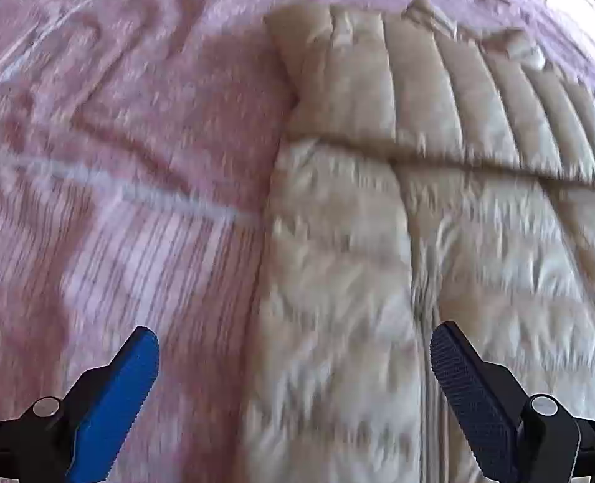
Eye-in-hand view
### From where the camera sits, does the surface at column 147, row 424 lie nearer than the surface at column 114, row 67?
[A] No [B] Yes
[B]

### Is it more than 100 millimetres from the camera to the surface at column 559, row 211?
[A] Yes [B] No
[A]

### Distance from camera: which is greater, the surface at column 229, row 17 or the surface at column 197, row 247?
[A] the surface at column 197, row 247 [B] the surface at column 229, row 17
[B]

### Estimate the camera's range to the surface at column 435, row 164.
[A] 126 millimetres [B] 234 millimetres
[B]

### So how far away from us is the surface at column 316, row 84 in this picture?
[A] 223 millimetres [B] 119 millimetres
[A]

